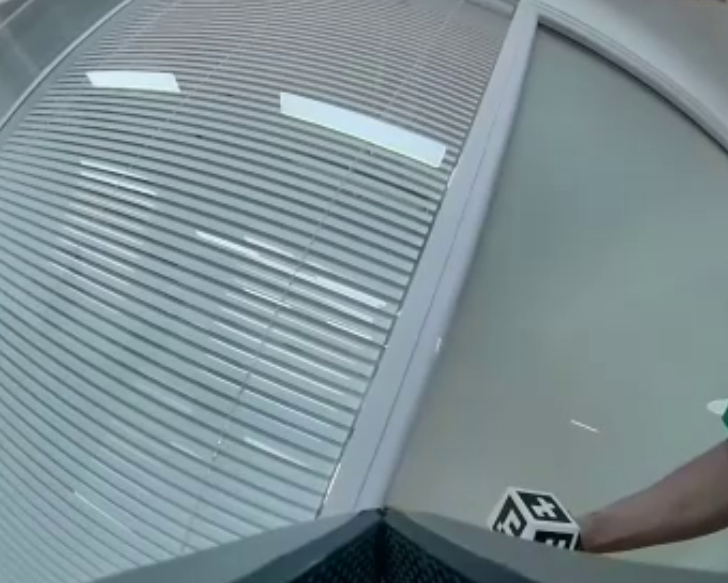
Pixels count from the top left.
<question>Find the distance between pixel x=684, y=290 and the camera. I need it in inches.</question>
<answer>19.0</answer>
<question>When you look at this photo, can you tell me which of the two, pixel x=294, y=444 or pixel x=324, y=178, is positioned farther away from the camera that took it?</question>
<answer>pixel x=324, y=178</answer>
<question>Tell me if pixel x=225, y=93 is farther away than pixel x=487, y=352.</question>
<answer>Yes</answer>
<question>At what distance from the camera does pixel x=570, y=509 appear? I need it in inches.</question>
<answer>13.5</answer>
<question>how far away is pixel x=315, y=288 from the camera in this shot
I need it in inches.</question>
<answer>16.4</answer>
